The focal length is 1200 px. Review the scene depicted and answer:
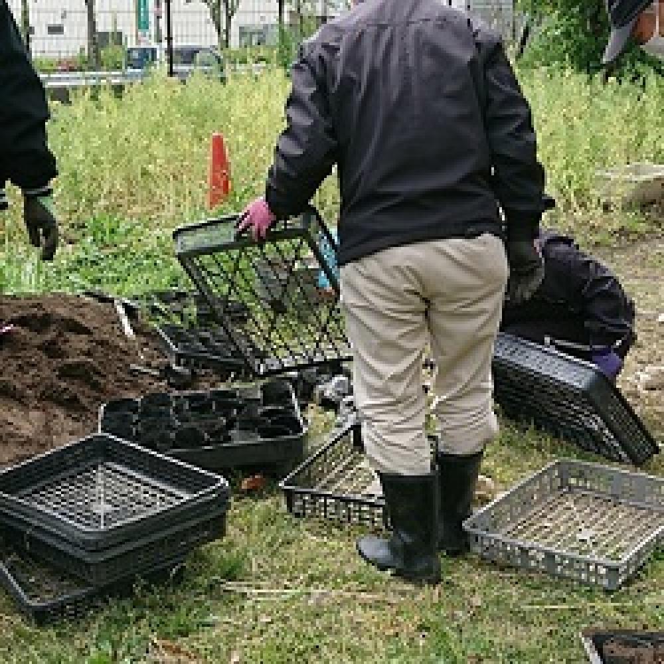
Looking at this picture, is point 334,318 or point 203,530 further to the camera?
point 334,318

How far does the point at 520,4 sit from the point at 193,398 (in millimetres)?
12458

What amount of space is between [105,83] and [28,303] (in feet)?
18.4

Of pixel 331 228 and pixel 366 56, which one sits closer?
pixel 366 56

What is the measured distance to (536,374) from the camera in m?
4.73

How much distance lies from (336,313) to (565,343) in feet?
4.85

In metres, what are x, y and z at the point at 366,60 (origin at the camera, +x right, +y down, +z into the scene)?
(0.10, -0.79, 3.50)

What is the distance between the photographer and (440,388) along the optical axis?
388 cm

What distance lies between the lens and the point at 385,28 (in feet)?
11.5

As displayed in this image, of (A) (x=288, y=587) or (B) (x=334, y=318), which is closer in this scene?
(A) (x=288, y=587)

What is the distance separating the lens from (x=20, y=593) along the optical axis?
357cm

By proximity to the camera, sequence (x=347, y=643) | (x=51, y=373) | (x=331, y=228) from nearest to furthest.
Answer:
(x=347, y=643) < (x=51, y=373) < (x=331, y=228)

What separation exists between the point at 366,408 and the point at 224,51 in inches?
442

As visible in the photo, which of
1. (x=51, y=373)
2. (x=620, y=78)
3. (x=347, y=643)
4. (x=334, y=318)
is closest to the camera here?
(x=347, y=643)

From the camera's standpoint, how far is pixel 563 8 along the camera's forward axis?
14.8 metres

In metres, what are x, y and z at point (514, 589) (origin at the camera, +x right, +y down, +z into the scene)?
(0.58, 0.81, 3.77)

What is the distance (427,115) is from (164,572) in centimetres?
162

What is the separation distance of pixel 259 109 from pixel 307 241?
228 inches

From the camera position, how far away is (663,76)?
12828mm

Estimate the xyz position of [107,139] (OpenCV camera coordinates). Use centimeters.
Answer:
(-177, -151, 939)

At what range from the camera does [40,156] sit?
15.4ft

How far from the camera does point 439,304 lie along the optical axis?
11.9 ft

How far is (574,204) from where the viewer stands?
914cm
